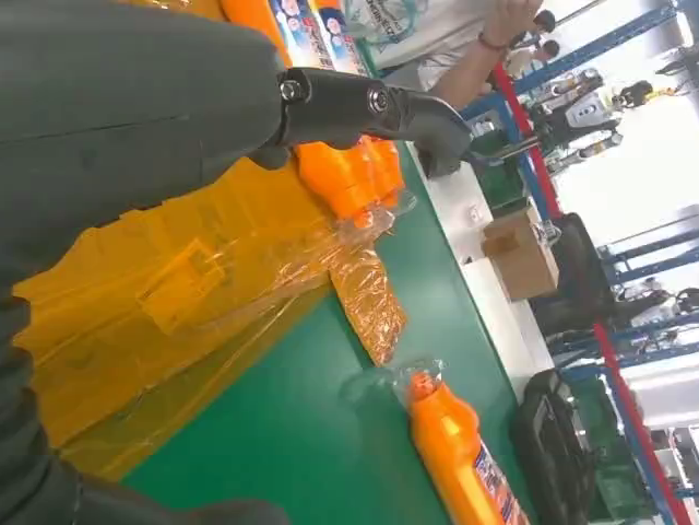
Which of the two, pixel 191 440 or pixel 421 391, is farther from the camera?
pixel 421 391

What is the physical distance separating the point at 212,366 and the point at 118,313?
3.00 inches

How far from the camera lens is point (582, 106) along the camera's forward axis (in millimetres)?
3378

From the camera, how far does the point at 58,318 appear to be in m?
0.243

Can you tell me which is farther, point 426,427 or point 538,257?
point 538,257

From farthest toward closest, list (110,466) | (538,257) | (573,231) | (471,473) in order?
(573,231), (538,257), (471,473), (110,466)

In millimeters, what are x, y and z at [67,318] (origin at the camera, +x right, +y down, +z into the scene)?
(-149, 30, 248)

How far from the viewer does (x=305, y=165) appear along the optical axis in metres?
0.474

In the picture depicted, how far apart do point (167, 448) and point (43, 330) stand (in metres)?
0.096

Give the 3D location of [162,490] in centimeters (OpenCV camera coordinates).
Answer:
(-10.4, 12.7, 26.1)

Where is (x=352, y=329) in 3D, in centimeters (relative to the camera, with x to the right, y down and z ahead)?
(0.3, 7.2, 50.1)

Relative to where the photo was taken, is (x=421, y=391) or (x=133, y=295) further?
(x=421, y=391)

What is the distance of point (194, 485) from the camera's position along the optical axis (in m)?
0.281

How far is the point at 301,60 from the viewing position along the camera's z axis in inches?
18.32

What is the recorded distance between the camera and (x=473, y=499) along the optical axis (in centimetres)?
47.5

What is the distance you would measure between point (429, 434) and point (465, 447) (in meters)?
0.040

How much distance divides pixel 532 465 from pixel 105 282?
753 mm

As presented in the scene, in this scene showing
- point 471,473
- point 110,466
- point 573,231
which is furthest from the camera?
point 573,231

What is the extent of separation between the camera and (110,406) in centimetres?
25.3

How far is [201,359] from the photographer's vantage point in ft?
1.036

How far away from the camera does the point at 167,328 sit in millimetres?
299

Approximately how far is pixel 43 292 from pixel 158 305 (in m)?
0.069
